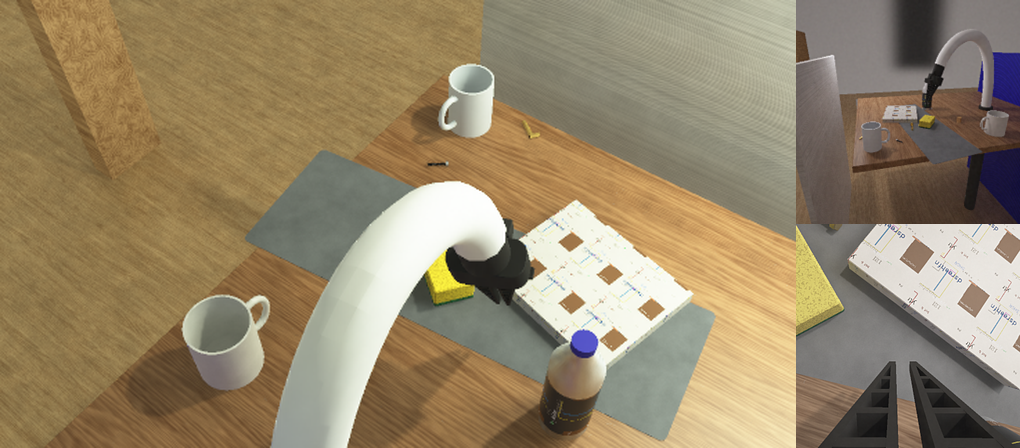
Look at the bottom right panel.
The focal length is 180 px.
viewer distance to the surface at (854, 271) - 19.6 cm
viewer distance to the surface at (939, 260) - 19.8 cm
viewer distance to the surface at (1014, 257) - 21.8 cm
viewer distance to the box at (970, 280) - 20.4 cm
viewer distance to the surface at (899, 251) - 18.8 cm
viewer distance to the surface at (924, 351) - 21.1 cm
